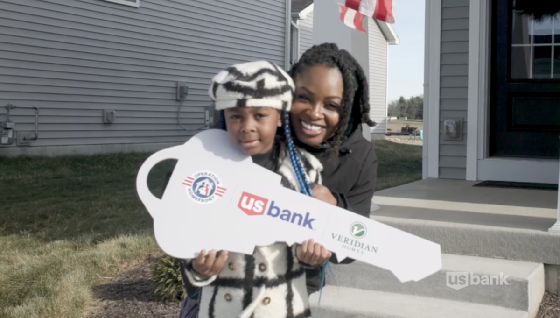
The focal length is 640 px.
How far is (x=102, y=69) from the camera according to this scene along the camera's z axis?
10.2 m

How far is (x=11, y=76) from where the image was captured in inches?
347

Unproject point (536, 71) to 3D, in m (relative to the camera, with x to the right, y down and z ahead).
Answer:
(2.31, -0.79, 5.77)

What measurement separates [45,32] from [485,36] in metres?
6.28

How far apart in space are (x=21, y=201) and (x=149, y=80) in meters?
5.26

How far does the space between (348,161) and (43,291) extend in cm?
267

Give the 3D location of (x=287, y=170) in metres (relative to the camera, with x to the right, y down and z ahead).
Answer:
(0.02, 0.03, 1.52)

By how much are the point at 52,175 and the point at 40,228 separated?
2.58 m

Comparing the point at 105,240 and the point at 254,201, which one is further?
the point at 105,240

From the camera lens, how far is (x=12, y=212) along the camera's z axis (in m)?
5.61

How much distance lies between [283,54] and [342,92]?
13114 mm

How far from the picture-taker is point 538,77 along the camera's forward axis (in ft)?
18.9

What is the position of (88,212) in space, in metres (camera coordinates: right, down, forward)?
(-1.69, 0.47, 5.68)

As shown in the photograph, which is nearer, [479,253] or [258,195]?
[258,195]

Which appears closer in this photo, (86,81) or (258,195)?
(258,195)

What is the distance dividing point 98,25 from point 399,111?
37.1 m

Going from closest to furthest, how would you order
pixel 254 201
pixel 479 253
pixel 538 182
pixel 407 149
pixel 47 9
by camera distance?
pixel 254 201 → pixel 479 253 → pixel 538 182 → pixel 47 9 → pixel 407 149

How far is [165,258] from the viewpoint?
374cm

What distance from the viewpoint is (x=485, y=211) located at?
414 cm

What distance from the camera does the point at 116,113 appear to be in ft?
34.3

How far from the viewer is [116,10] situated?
406 inches

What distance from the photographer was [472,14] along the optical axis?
589 cm

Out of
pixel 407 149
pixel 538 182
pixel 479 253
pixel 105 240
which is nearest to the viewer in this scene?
pixel 479 253
